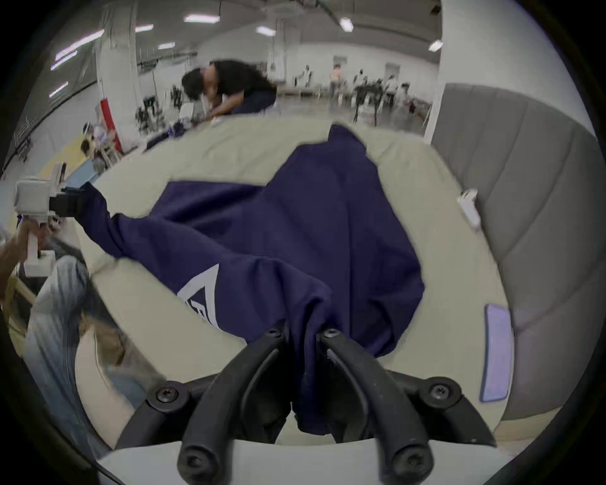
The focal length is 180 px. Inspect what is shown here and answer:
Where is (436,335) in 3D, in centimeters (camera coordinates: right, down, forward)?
(17.2, 12.0, 17.0)

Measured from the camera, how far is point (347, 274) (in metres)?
0.217

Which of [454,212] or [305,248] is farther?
[454,212]

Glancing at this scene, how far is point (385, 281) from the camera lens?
0.218 meters

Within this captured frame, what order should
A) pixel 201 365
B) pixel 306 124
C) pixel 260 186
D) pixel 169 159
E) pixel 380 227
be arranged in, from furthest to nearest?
1. pixel 306 124
2. pixel 169 159
3. pixel 260 186
4. pixel 380 227
5. pixel 201 365

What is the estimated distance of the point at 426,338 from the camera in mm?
170

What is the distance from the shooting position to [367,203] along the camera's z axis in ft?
0.976

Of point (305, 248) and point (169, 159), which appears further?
point (169, 159)

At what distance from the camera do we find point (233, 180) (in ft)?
1.239

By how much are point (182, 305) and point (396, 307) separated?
277 millimetres

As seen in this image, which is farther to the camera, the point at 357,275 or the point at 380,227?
the point at 380,227

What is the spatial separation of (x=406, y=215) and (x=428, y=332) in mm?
222

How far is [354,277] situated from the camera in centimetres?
22.0

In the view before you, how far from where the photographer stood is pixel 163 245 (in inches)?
8.81

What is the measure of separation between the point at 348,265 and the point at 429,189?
1.185 ft

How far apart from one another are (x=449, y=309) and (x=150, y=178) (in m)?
0.823

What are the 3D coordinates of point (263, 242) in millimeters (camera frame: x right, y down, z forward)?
(-55, 0, 244)

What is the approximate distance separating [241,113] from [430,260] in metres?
1.404

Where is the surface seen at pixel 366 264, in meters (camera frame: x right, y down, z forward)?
(0.086, 0.029, 0.231)

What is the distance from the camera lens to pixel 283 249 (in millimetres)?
235

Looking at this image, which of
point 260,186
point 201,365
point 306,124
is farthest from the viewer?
point 306,124

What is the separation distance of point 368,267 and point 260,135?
62.0 centimetres

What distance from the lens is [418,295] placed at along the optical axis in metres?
0.200
